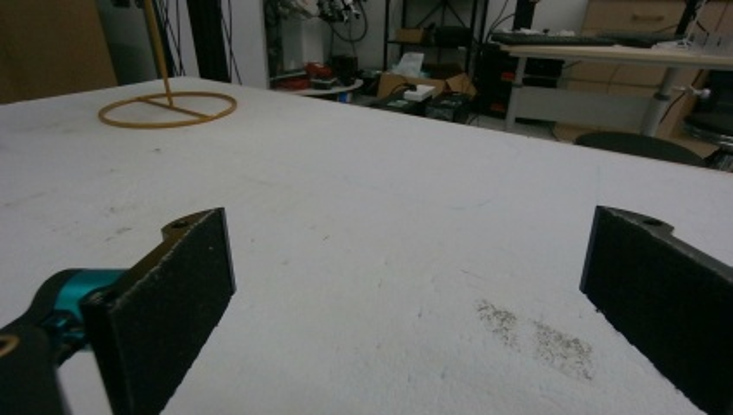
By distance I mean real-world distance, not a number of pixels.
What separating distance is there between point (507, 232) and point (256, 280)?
6.21 inches

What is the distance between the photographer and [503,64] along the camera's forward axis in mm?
2484

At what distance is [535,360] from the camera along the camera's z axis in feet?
0.52

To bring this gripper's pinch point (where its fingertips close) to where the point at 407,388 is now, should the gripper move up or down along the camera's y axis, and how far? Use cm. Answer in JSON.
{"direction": "down", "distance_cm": 6.4}

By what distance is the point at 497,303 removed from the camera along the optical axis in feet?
0.61

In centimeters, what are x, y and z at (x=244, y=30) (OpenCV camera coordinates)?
(-74.4, -108.2, 229.0)

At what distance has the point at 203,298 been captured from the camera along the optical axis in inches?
3.16

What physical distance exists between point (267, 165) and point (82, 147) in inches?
7.42

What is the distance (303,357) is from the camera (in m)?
0.16

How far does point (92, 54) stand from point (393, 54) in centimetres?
201.2

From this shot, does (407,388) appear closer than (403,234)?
Yes

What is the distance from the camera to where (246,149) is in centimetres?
36.0

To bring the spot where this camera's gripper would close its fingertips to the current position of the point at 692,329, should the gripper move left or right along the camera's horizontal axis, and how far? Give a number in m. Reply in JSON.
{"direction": "right", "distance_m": 0.044}

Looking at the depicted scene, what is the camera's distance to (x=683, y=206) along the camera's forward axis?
0.920 ft

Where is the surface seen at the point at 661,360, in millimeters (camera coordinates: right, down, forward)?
(53, 28, 67)

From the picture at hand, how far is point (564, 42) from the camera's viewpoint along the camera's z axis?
1.31 metres

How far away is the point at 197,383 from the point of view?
0.14 metres

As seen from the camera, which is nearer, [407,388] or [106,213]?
[407,388]

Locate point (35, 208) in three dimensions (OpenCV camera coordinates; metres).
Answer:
(-0.227, 0.001, 0.255)

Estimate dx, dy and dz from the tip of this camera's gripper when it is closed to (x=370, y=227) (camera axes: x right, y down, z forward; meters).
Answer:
(-0.006, 0.007, 0.133)

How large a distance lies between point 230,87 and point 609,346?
23.65 inches

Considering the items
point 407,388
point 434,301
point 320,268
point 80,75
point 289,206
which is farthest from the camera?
point 80,75

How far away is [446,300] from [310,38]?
9.857ft

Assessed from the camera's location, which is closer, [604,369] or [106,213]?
[604,369]

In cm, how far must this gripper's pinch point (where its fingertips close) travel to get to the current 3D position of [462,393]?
7.8

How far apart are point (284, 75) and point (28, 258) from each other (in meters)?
2.72

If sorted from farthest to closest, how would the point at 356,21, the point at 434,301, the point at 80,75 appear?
the point at 356,21 > the point at 80,75 > the point at 434,301
